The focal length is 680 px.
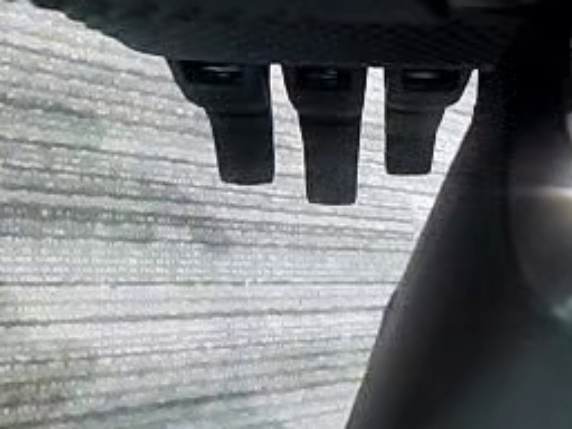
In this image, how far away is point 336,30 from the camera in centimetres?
7.3

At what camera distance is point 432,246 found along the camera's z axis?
69mm

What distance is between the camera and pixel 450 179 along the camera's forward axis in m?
0.068

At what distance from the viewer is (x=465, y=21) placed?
0.068m

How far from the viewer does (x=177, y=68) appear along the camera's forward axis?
12.7 cm

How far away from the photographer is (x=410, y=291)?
0.240 ft

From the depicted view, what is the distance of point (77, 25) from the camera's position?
0.324 meters

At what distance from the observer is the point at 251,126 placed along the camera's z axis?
166mm
